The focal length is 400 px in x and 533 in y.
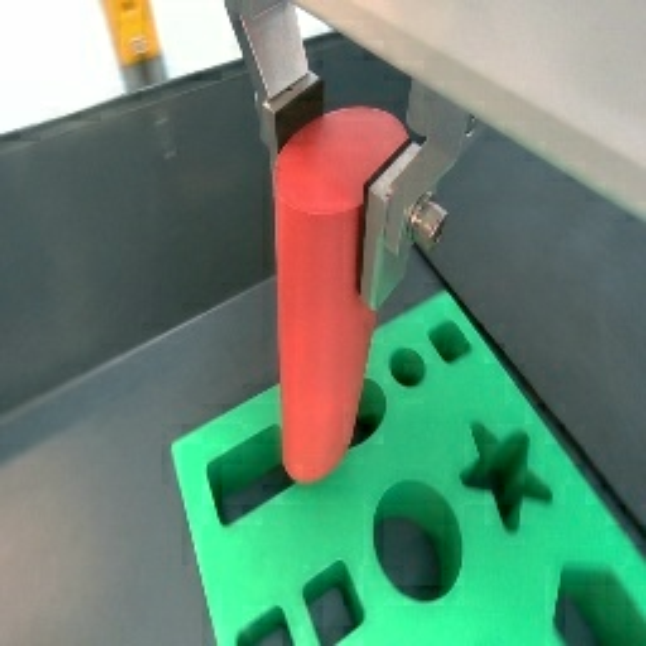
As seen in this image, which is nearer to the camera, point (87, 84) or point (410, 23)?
point (410, 23)

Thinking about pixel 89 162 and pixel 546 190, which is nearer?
pixel 89 162

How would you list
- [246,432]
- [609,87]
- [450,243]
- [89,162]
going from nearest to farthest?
[609,87], [246,432], [89,162], [450,243]

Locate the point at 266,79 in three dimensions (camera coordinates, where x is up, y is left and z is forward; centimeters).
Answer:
(5.7, 1.5, 12.2)

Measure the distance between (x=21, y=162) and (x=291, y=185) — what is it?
24.4 centimetres

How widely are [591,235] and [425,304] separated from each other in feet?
0.454

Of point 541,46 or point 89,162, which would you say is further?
point 89,162

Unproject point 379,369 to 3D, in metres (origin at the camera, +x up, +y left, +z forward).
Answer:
(-0.026, -0.047, 0.289)

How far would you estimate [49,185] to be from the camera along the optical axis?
27.6 cm

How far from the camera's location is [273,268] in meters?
0.396

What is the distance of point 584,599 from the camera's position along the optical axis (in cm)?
24.3

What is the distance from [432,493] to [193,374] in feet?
0.687

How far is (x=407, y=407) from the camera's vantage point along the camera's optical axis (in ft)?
0.901

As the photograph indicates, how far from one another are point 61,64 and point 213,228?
0.493 feet

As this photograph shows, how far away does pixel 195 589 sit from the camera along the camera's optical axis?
0.262m

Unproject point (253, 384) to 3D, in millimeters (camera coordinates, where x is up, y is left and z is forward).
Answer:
(-40, 53, 339)

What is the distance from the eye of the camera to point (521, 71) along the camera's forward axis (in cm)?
6.5

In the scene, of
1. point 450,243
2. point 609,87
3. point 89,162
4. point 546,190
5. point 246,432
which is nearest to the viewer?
point 609,87

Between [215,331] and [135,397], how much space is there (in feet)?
0.264

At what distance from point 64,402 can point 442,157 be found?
1.124 ft

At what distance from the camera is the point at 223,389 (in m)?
0.336

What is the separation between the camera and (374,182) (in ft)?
0.373

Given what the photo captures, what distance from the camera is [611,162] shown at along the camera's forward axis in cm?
6.1
